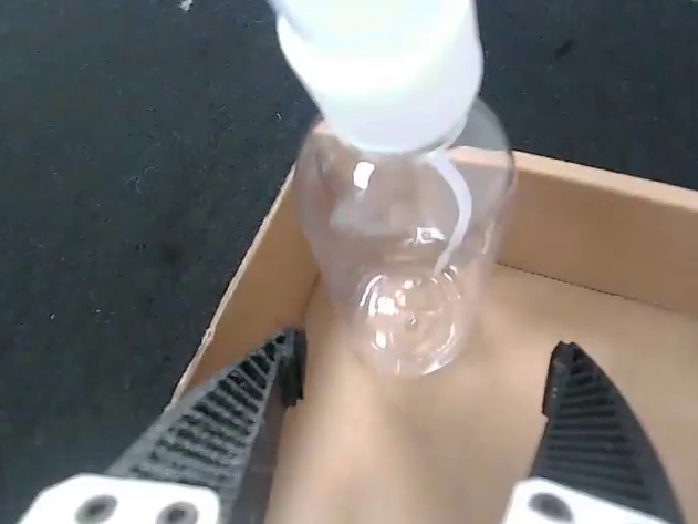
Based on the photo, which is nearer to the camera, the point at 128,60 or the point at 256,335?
the point at 256,335

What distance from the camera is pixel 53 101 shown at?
0.234 meters

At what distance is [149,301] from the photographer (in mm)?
188

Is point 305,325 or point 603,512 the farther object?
point 305,325

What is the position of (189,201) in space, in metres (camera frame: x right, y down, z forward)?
(-0.065, -0.025, 0.202)

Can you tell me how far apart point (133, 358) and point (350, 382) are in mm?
79

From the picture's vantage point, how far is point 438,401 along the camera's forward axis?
160mm

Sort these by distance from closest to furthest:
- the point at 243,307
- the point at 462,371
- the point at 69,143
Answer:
the point at 243,307, the point at 462,371, the point at 69,143

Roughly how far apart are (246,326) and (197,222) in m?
0.074

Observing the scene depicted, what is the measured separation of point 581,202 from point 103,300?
168mm

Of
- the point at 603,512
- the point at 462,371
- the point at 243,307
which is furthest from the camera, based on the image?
the point at 462,371

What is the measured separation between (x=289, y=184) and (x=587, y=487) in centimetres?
10.5

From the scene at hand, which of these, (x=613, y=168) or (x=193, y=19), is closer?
(x=613, y=168)

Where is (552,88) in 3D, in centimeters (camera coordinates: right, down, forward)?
(8.0, -6.8, 19.7)

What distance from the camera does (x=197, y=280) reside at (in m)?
0.189

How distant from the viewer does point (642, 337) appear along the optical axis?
15.9 cm

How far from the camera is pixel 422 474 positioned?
0.153 m

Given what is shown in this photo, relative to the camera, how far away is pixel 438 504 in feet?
0.491

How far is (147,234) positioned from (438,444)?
0.441 ft

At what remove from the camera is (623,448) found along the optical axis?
89 millimetres

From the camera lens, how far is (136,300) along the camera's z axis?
0.189 m

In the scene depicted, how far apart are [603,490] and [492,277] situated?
0.097 meters

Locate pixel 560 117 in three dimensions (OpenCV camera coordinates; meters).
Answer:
(0.080, -0.055, 0.192)
